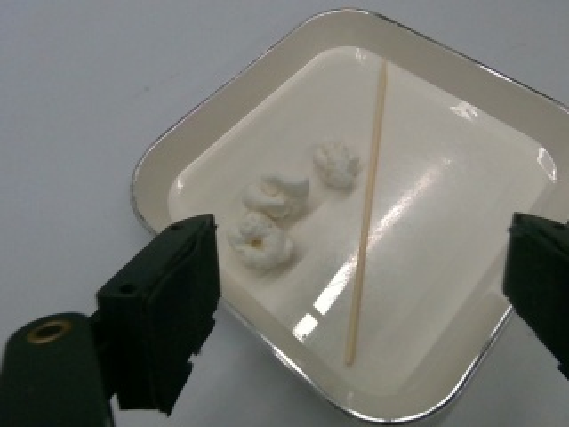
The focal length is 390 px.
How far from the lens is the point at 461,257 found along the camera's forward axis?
0.145 metres

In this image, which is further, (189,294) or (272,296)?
(272,296)

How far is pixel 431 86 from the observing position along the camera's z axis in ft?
0.606

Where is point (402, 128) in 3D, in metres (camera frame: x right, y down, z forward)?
(0.056, -0.040, 0.176)

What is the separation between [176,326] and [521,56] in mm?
212

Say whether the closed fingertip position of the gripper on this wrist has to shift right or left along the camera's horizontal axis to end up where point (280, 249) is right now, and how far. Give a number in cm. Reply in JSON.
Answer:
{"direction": "left", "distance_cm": 2.2}

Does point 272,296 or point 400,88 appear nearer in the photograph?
point 272,296

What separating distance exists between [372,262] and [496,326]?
0.161 ft

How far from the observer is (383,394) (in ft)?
0.418

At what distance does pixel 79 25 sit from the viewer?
245mm

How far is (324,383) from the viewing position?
125 mm

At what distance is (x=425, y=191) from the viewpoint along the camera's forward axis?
160 millimetres

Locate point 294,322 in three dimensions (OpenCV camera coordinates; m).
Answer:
(0.004, 0.040, 0.143)

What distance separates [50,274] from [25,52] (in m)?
0.150

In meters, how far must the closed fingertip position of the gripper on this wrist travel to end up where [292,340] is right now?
0.050

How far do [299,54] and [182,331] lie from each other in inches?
6.37

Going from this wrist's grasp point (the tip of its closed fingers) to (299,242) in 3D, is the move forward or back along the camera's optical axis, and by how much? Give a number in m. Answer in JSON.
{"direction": "forward", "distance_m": 0.046}

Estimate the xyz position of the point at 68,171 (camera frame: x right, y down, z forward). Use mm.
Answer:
(-103, -20, 193)

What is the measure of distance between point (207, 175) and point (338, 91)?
7.7 centimetres

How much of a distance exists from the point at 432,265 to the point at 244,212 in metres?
0.080

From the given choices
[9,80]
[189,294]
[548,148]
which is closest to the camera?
[189,294]

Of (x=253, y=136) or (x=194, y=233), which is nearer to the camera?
(x=194, y=233)

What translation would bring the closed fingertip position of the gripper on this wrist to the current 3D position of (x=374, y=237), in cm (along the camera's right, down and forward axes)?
(1.6, 0.3, 4.3)

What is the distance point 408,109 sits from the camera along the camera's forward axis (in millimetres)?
181

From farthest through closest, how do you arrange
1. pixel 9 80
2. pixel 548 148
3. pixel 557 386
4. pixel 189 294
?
pixel 9 80 → pixel 548 148 → pixel 557 386 → pixel 189 294

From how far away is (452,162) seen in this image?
16.4 centimetres

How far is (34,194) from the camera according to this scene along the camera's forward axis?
190 mm
